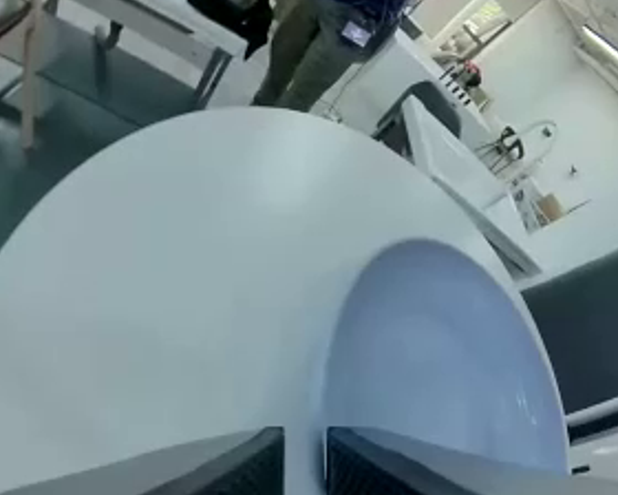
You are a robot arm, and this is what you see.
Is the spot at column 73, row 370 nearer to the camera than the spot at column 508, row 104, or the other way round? the spot at column 73, row 370
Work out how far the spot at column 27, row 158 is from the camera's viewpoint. 72 cm
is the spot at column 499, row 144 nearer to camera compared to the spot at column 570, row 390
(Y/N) N
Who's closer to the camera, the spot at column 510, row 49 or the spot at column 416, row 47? the spot at column 416, row 47
